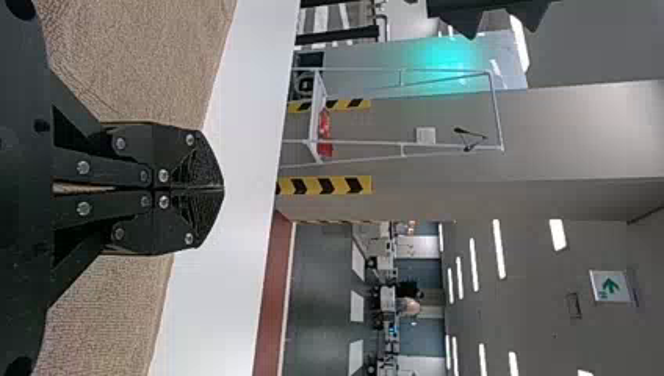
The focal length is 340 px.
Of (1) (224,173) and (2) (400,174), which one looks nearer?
(1) (224,173)

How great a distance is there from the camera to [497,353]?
6303 mm

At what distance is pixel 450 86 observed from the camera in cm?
239.7

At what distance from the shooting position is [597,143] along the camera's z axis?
202.3 centimetres

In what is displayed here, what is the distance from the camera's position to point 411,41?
8.591 feet

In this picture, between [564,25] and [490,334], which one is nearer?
[564,25]

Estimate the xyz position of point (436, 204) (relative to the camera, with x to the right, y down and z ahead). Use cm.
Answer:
(71.1, 12.8, 244.2)

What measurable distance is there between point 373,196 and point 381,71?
0.887 metres

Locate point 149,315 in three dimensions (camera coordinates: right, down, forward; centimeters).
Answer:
(-14.7, 10.1, 26.4)

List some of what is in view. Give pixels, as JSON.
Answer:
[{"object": "towel", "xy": [132, 55]}]

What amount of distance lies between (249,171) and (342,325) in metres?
5.537

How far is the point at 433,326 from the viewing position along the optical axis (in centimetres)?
1229.4

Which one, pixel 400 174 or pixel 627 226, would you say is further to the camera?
pixel 627 226

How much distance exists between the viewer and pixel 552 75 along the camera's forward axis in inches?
154.00

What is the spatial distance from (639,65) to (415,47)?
5.401 feet

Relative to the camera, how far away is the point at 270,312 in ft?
8.777

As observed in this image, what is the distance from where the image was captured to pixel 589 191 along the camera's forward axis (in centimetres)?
211.5

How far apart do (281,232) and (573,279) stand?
2990 mm
